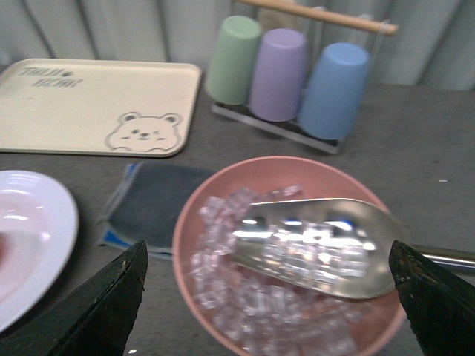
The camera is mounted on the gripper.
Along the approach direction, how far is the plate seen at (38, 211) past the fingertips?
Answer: Approx. 22.5cm.
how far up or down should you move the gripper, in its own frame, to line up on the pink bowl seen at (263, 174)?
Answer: It's 8.6cm down.
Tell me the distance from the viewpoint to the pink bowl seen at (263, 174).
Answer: Somewhere near 32.4cm.
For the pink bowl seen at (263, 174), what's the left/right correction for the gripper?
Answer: From here, 1.9cm right.
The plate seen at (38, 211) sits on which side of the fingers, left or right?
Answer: Going by the photo, left.
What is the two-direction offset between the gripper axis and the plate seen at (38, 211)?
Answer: It's 26.0cm left and 14.8cm down.
